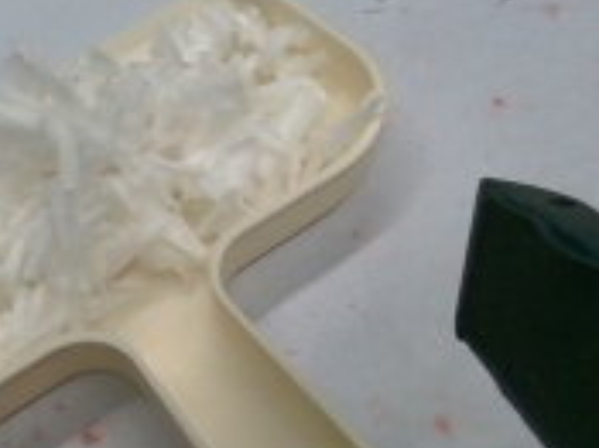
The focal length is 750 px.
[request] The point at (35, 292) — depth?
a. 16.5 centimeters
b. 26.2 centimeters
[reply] a
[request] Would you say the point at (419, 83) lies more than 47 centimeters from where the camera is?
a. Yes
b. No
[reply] b
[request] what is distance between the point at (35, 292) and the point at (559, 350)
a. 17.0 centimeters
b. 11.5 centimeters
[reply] b
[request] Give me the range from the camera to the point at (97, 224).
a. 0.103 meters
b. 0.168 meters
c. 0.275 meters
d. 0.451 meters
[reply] b
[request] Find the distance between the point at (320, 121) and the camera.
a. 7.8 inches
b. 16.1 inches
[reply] a
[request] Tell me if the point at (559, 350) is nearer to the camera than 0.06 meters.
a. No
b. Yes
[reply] a
